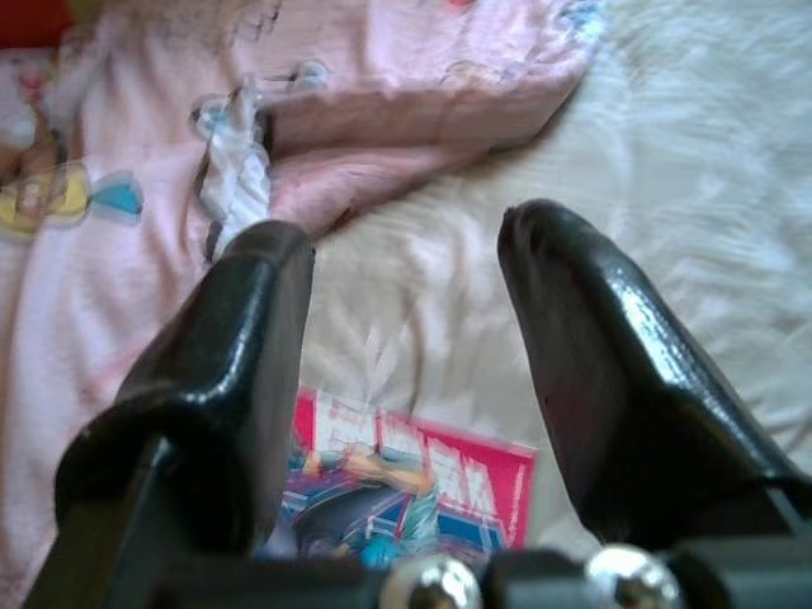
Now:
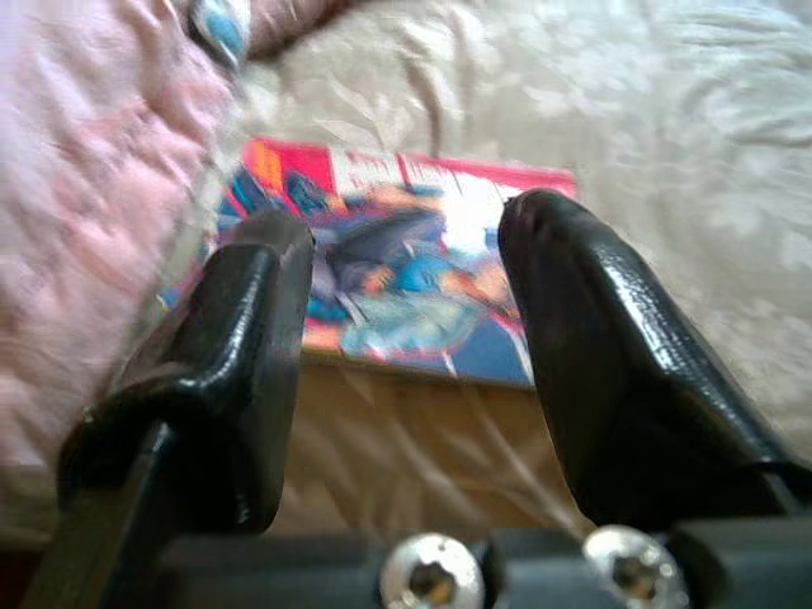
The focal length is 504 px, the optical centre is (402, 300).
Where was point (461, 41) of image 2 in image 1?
[458, 265]
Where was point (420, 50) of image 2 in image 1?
[419, 271]
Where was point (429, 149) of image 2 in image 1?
[409, 397]
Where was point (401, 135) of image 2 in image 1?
[386, 378]
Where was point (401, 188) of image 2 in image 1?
[373, 454]
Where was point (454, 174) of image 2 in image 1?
[427, 441]
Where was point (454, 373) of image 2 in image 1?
out of view
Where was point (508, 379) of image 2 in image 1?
out of view
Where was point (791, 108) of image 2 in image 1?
[762, 380]
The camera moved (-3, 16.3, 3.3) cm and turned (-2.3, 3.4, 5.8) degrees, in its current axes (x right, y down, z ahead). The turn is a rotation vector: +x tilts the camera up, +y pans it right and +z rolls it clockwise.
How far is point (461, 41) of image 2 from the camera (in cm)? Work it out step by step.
Match in image 1: (458, 265)
Lens distortion: small
With the camera's turn undone = (458, 265) rotated by (2.3, -3.4, -5.8) degrees = (423, 241)
Shift in y = 241 - 41 = 200 px
Pixels from centre = 241 - 300 = -59 px
Depth = (focal length × move down - pixels from centre × move ahead) / shift = (504 × 16.3 - (-59) × 3.3) / 200 = (8215.2 - (-194.7)) / 200 = 8409.9 / 200 = 42.0 cm
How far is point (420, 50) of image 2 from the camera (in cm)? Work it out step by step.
Match in image 1: (419, 271)
Lens distortion: small
With the camera's turn undone = (419, 271) rotated by (2.3, -3.4, -5.8) degrees = (385, 251)
Shift in y = 251 - 50 = 201 px
Pixels from centre = 251 - 300 = -49 px
Depth = (focal length × move down - pixels from centre × move ahead) / shift = (504 × 16.3 - (-49) × 3.3) / 201 = (8215.2 - (-161.7)) / 201 = 8376.9 / 201 = 41.7 cm
